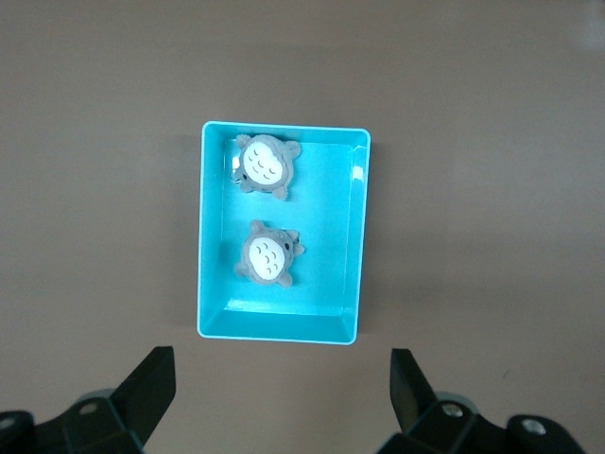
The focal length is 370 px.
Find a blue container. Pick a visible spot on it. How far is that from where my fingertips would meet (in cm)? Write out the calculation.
Where the fingertips would meet: at (282, 369), depth ≈ 16.4 cm
Blue container: at (359, 236), depth ≈ 55.4 cm
Ahead = object depth - fingertip depth = 55.4 - 16.4 = 39.0 cm
Right of the fingertips ≈ 9.2 cm
Down from the fingertips ≈ -5.3 cm
Total distance = sqrt(ahead^2 + right^2 + down^2) = sqrt(39.0^2 + 9.2^2 + (-5.3)^2) = 40.4 cm
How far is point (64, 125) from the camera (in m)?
0.619
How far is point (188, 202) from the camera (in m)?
0.635
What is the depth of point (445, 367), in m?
0.667
